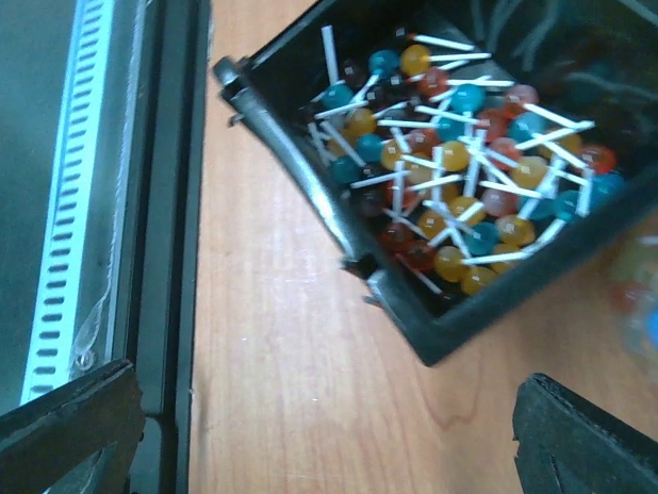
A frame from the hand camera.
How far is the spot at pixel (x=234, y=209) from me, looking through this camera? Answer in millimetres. 243 millimetres.
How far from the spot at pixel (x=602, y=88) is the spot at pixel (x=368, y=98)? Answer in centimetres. 10.2 centimetres.
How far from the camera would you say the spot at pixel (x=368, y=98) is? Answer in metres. 0.213 metres.
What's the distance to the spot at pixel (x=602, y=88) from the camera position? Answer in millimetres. 155 millimetres.
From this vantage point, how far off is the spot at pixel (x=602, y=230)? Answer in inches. 4.4 inches.
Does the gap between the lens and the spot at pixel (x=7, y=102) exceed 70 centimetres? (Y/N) N.
